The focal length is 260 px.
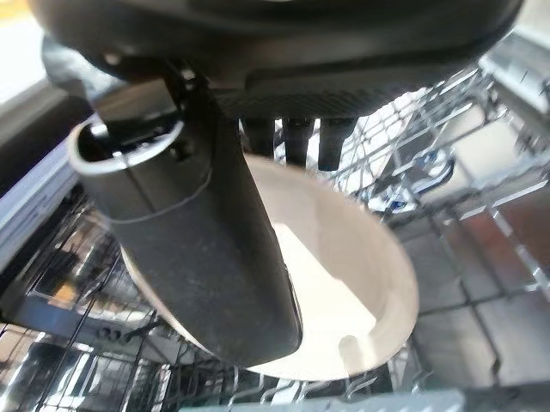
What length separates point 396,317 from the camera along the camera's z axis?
0.188 metres

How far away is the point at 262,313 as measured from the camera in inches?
3.22

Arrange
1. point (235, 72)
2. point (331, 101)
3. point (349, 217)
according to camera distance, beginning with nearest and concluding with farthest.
point (235, 72), point (331, 101), point (349, 217)

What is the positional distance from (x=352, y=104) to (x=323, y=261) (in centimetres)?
10.5

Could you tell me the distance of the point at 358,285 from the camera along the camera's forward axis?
177 millimetres

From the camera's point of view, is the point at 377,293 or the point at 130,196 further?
the point at 377,293

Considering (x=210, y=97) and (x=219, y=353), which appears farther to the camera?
(x=219, y=353)

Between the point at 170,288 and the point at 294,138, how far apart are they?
0.094 meters

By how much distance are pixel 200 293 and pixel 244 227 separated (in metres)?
0.026

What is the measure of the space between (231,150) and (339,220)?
0.090 metres

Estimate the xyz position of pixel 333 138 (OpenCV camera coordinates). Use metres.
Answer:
(0.029, -0.038, 0.129)

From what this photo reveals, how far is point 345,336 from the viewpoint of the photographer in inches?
8.41

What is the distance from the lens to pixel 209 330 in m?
0.088

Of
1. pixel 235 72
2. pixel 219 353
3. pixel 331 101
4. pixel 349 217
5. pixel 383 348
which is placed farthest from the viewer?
pixel 383 348

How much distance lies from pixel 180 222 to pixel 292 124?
8.7 cm

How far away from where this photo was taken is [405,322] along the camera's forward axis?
18.5cm

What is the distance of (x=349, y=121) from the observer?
0.113m

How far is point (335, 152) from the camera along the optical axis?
0.476 feet

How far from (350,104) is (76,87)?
6.6 cm

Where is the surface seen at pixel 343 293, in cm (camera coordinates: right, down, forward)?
(4.9, 5.6, 18.6)

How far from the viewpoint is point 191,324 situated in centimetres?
8.7

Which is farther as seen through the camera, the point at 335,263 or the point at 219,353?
the point at 335,263

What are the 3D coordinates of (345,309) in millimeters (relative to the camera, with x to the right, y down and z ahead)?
(54, 72, 197)
